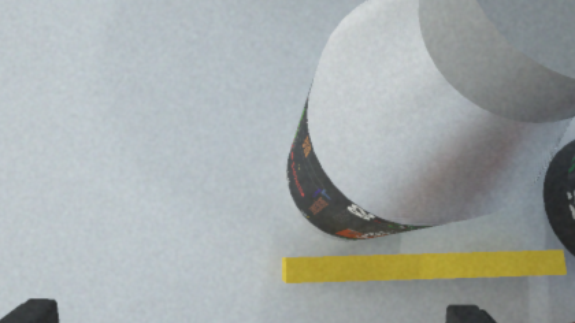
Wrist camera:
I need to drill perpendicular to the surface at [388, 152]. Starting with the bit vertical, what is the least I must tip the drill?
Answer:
66 deg
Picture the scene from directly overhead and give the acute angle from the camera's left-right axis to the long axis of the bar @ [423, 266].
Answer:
2 deg
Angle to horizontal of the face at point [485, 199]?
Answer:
66 deg
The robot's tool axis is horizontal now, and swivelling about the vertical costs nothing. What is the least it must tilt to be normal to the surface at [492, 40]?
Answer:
0 deg
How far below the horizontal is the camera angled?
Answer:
77 deg
